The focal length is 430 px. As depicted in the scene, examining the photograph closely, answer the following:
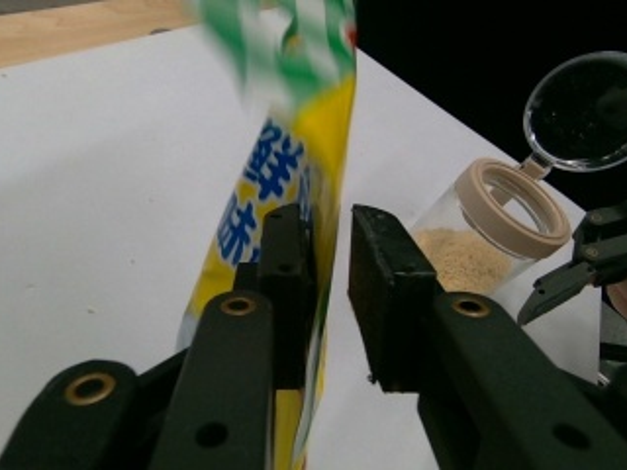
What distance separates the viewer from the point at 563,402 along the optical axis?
0.176 feet

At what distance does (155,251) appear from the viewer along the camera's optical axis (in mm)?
259

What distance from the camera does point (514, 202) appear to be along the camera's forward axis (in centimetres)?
33.4

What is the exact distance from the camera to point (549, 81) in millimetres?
308

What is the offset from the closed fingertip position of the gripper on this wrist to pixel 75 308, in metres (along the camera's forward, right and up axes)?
(0.104, -0.128, -0.037)

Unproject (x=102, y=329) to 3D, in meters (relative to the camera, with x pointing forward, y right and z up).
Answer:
(0.216, -0.111, -0.050)

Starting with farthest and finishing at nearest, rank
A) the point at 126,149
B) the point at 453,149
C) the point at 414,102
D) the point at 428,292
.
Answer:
the point at 414,102 → the point at 453,149 → the point at 126,149 → the point at 428,292

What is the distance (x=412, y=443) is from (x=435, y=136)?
0.369 m

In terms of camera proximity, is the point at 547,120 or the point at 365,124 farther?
the point at 365,124

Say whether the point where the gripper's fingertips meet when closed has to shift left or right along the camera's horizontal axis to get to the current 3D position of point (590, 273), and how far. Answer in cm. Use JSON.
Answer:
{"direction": "right", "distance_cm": 13.7}

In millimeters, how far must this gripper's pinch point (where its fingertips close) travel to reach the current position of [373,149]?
347

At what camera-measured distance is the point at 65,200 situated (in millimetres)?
252

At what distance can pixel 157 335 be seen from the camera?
22.7 centimetres

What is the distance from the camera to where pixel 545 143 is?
12.66 inches

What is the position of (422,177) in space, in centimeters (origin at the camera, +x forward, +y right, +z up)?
(45.1, 11.2, 6.0)

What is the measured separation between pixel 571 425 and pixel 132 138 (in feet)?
1.053

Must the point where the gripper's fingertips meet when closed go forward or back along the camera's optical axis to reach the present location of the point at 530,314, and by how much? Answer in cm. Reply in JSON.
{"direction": "forward", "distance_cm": 11.7}

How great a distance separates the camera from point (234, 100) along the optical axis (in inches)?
15.47

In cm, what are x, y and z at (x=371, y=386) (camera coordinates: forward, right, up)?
(26.9, 3.6, -9.5)

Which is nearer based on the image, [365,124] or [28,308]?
[28,308]

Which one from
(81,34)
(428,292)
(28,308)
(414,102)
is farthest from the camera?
(414,102)

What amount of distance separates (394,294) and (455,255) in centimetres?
24.5

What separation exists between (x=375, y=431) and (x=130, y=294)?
16.3 centimetres

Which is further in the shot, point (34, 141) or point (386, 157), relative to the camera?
point (386, 157)

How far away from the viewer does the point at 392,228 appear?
97mm

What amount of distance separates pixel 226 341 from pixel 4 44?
16.12 inches
